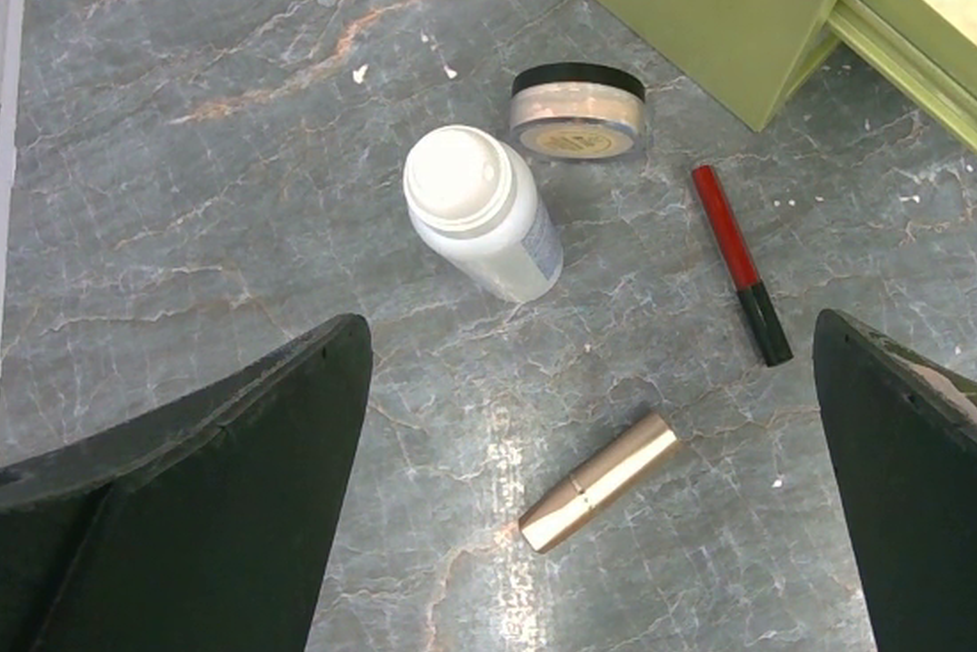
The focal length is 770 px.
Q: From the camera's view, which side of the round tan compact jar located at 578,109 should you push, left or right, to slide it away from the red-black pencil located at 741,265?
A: right
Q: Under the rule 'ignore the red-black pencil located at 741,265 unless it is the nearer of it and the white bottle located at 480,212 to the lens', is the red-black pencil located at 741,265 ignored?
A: yes
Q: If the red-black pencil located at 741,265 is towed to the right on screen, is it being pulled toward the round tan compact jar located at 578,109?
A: no
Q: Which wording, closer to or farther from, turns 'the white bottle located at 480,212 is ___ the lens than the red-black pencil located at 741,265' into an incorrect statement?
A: farther from
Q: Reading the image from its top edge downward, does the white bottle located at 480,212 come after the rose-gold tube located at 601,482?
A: no
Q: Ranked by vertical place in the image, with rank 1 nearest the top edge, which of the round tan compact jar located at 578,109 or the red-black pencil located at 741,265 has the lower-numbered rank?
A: the round tan compact jar
